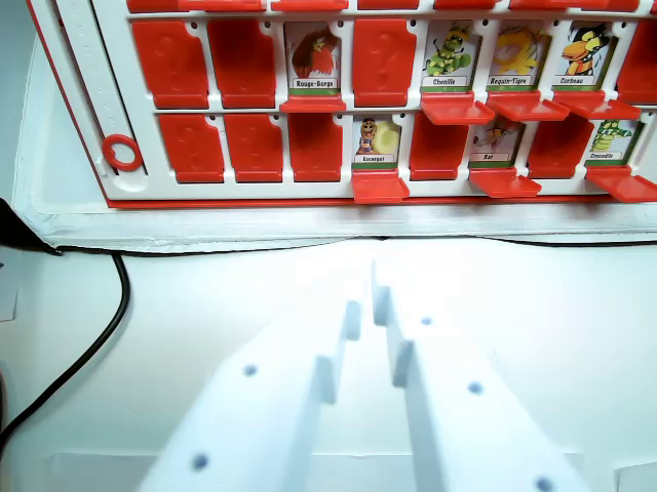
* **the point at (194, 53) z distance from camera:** 16.1 centimetres
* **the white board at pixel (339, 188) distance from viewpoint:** 20.1 centimetres
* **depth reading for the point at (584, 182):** 20.4 centimetres
